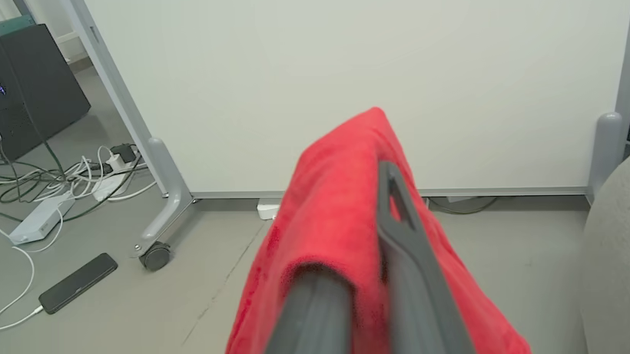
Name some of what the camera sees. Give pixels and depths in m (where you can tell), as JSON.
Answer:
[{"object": "black phone", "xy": [77, 283], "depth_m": 0.938}, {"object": "red cloth", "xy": [339, 225]}]

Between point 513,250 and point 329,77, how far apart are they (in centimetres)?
48.4

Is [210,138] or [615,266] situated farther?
[210,138]

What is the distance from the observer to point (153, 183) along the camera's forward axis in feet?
4.147

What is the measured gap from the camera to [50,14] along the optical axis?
7.276 ft

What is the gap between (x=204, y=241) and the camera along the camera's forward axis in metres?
0.954

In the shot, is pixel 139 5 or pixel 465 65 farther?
pixel 139 5

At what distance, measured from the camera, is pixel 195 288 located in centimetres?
83.4

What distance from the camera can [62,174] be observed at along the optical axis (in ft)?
4.688

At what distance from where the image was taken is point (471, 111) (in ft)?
2.092

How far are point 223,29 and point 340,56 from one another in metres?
0.222

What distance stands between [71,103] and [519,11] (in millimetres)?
2158

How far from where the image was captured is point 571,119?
587 millimetres

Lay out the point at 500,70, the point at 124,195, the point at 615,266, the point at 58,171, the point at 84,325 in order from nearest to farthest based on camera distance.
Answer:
1. the point at 615,266
2. the point at 500,70
3. the point at 84,325
4. the point at 124,195
5. the point at 58,171

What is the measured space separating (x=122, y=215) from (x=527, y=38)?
3.666ft

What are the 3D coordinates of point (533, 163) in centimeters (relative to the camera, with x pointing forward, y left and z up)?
(66.0, -41.4, 2.3)

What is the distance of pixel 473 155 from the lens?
691 millimetres

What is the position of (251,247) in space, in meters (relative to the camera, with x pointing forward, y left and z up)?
(0.889, 0.141, -0.158)
